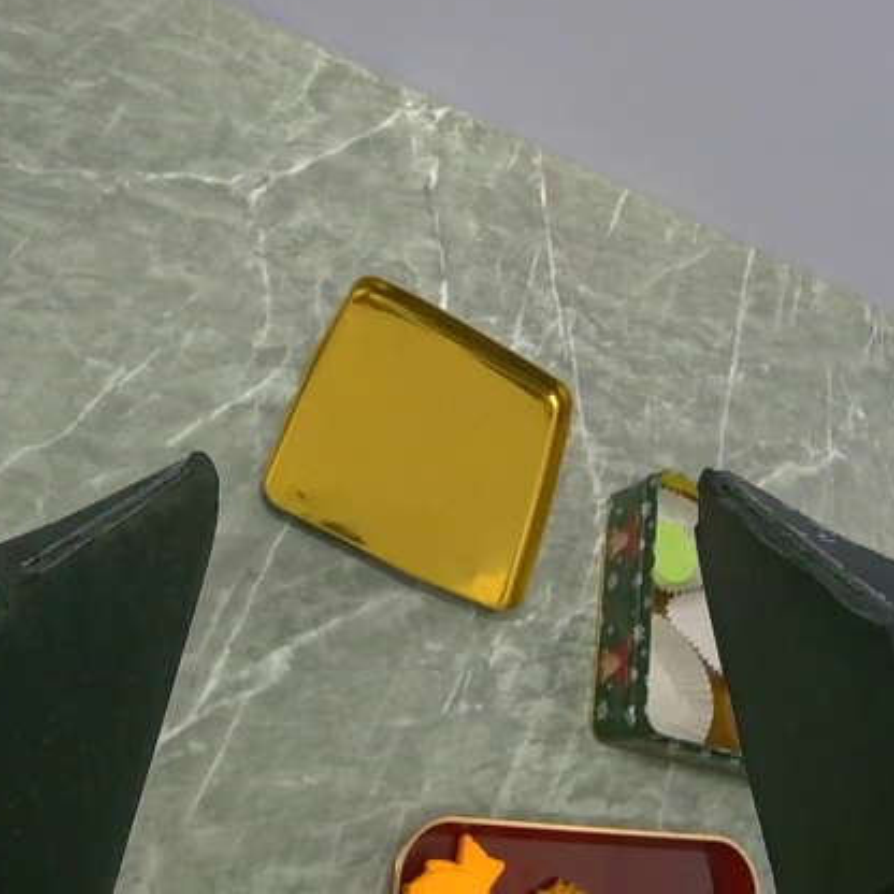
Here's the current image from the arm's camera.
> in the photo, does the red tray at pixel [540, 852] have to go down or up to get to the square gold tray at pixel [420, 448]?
Up.
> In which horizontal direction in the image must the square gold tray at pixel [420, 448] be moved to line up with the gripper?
Right.
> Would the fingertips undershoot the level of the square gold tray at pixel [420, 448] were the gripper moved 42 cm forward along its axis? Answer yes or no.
No.
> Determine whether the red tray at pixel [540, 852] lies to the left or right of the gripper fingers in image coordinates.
Right.
